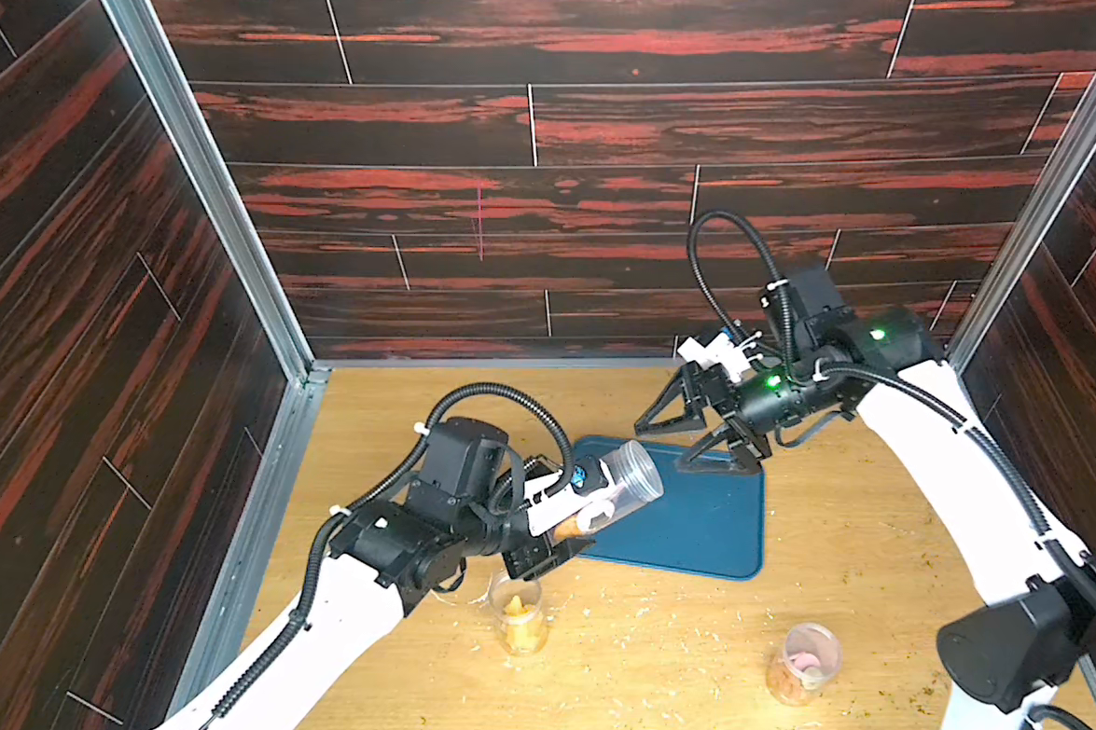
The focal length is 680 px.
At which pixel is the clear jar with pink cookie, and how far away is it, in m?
(809, 664), 0.837 m
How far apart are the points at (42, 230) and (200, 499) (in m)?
0.40
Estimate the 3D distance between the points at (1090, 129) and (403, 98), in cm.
90.2
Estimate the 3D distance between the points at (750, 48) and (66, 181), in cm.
77.7
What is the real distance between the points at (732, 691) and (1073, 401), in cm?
62.3
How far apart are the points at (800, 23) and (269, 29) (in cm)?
63.4
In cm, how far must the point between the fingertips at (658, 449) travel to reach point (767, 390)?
13.4
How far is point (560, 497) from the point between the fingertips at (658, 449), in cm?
13.6
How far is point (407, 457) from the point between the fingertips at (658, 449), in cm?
26.0
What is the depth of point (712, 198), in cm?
99.2
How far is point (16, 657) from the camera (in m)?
0.66
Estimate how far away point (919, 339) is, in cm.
54.5
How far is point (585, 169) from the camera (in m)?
0.95
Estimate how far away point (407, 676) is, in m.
0.88
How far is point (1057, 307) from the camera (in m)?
0.99
